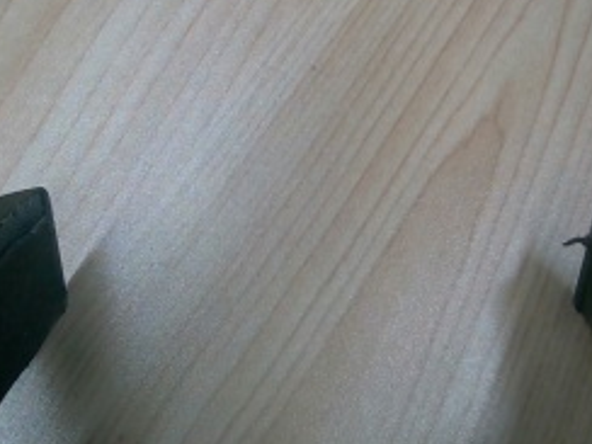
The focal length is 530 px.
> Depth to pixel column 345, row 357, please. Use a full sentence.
Pixel column 345, row 357 has a depth from the camera of 9.6cm.
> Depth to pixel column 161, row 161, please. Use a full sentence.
Pixel column 161, row 161 has a depth from the camera of 10.8cm.
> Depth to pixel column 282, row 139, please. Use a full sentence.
Pixel column 282, row 139 has a depth from the camera of 11.1cm.
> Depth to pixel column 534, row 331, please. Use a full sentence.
Pixel column 534, row 331 has a depth from the camera of 9.9cm.
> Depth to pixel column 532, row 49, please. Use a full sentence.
Pixel column 532, row 49 has a depth from the camera of 12.1cm.
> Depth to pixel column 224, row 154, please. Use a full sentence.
Pixel column 224, row 154 has a depth from the camera of 11.0cm.
